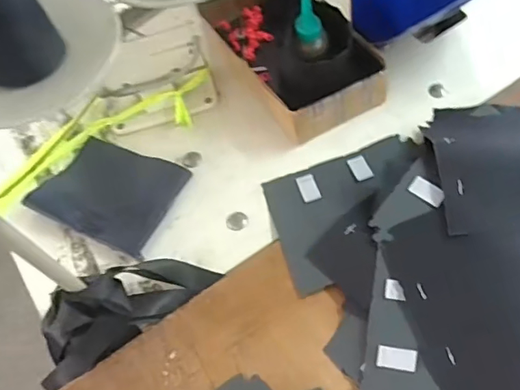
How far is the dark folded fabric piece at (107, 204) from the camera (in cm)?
60.9
